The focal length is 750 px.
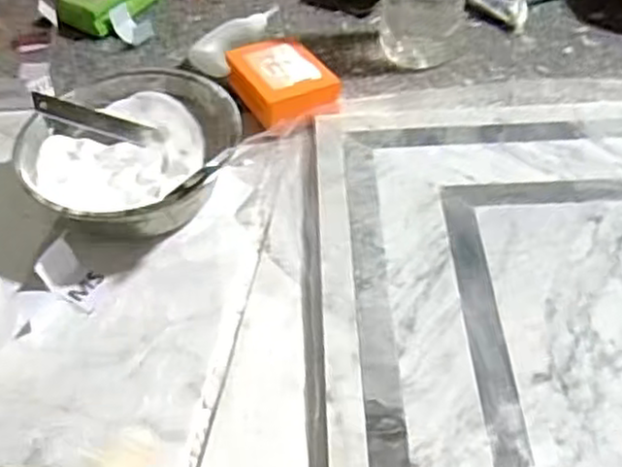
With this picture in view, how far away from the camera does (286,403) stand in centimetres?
40.8

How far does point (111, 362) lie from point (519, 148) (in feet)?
1.002

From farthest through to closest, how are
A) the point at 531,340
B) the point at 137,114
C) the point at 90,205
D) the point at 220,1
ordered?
the point at 220,1
the point at 137,114
the point at 90,205
the point at 531,340

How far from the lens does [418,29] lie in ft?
1.993

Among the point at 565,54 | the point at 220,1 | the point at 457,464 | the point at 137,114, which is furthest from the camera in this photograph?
the point at 220,1

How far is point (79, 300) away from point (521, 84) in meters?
0.378

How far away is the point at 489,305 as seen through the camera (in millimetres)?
434

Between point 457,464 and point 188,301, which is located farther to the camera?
point 188,301

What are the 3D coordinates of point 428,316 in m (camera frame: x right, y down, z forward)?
(0.067, 0.048, 0.430)

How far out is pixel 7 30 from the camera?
0.683 meters

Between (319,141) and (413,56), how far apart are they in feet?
0.506

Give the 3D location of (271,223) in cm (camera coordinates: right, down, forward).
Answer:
(-2.7, -0.6, 50.0)

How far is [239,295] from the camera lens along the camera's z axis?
1.511 ft

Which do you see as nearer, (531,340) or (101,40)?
(531,340)

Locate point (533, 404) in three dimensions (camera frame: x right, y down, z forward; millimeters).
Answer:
(114, 88, 391)

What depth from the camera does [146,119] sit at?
0.527 meters

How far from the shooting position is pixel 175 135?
521 millimetres

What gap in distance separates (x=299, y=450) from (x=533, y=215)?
0.696ft

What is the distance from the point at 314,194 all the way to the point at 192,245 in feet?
0.293

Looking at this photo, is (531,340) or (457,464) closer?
(457,464)

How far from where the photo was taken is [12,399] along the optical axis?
1.354 feet

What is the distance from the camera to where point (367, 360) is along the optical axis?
412mm

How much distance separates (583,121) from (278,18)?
0.941 ft
